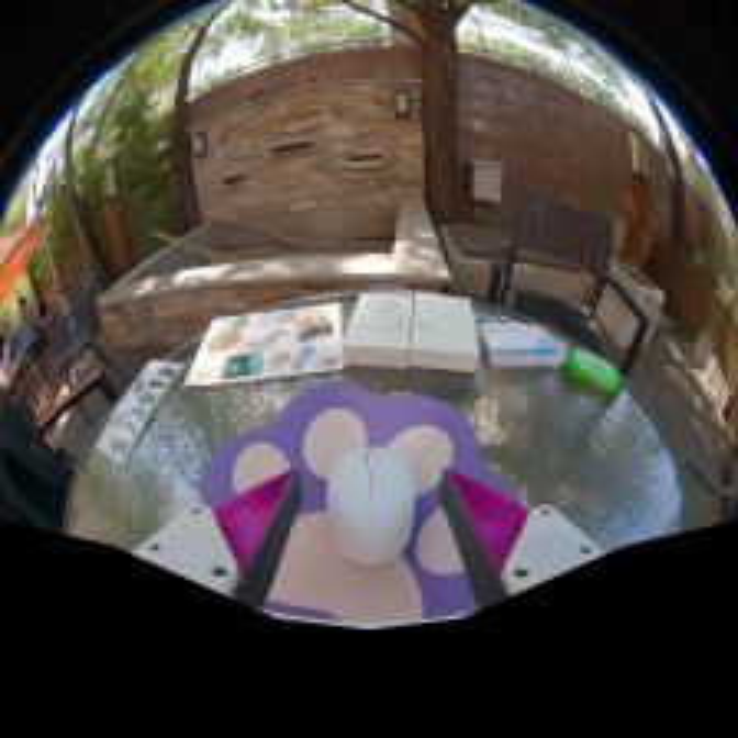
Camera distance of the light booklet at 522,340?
That's 13.0 inches.

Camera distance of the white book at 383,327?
That's 13.4 inches.

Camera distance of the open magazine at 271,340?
That's 14.8 inches.

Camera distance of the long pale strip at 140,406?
That's 11.4 inches.

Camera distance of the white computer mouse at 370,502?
That's 6.6 inches.

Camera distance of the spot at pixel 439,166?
That's 84.4 inches.

